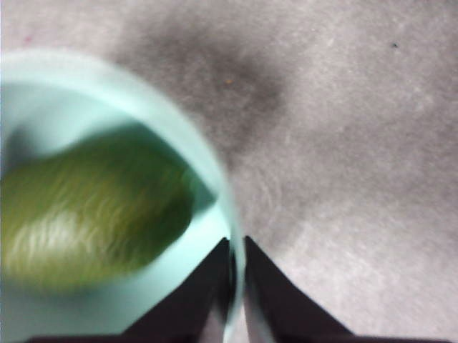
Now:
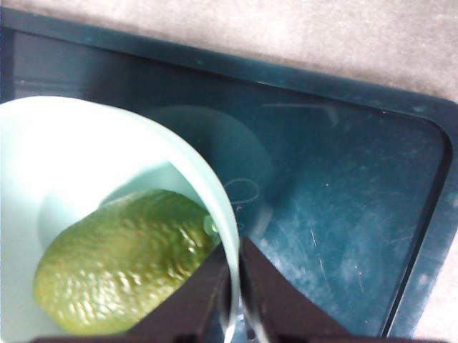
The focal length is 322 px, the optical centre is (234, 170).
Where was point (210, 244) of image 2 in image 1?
moved
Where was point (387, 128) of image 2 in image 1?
out of view
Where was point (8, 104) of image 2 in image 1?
out of view
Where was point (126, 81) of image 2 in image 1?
out of view
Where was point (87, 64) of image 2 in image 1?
out of view
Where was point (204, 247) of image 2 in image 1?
moved
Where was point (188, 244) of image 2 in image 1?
moved
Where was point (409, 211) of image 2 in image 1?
out of view
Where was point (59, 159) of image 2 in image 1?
out of view
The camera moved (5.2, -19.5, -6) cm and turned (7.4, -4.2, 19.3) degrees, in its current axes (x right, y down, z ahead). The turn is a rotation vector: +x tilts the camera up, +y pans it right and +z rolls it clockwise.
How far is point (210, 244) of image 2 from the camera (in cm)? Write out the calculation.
Match in image 1: it moved, so can't triangulate
Depth by eye ≈ 12.7 cm
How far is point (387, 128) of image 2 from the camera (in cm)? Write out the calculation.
Match in image 1: out of view, so can't triangulate
Depth by eye ≈ 14.6 cm
